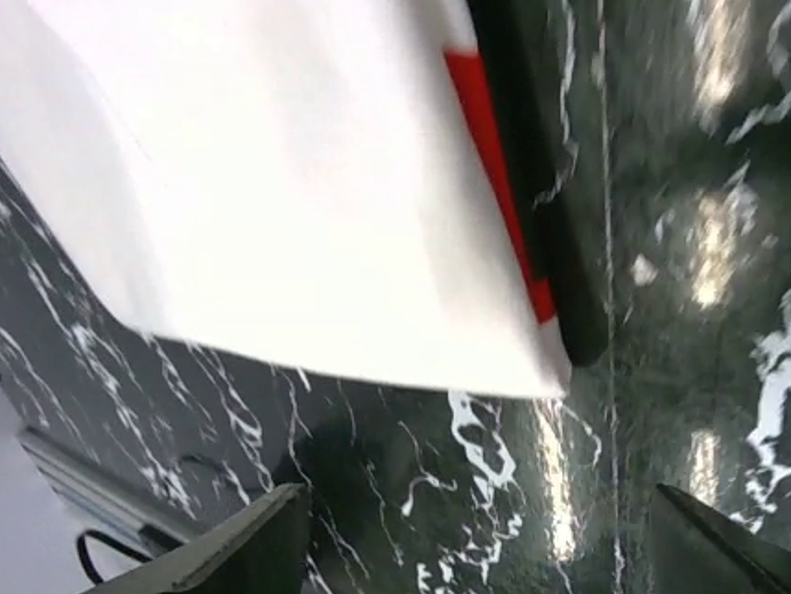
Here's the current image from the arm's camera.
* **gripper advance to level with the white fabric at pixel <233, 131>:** 9.7 cm
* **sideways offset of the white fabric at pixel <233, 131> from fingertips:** 6.4 cm left
